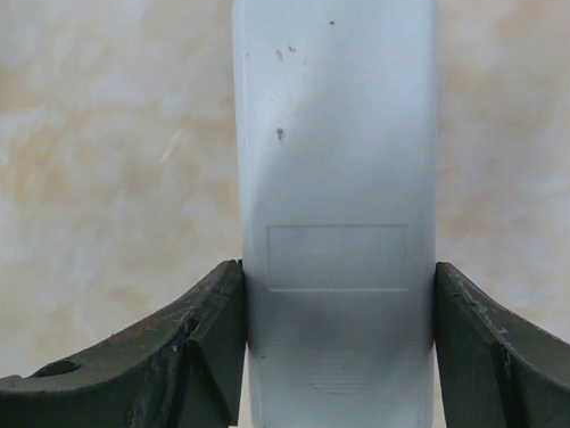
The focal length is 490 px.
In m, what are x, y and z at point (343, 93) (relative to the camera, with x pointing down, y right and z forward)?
(-0.030, 0.015, 0.123)

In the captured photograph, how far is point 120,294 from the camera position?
0.25 meters

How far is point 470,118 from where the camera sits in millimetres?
221

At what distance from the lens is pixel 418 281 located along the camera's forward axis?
0.13 meters

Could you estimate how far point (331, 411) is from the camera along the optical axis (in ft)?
0.44

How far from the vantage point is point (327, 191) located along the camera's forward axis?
0.13 metres

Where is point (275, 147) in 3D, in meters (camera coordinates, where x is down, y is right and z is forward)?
(-0.017, -0.002, 0.129)

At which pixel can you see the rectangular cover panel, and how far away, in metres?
[336,258], 0.129 metres

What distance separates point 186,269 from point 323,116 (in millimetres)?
145

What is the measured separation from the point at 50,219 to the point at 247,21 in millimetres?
179

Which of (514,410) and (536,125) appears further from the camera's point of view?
(536,125)

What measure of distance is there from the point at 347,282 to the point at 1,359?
21.4 cm

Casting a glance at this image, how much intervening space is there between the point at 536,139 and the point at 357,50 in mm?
136

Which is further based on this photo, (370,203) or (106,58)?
(106,58)

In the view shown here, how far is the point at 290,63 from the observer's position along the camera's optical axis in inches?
4.93

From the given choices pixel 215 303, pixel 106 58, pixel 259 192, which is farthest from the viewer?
pixel 106 58

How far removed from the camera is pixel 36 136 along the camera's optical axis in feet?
0.87

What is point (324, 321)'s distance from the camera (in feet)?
0.43
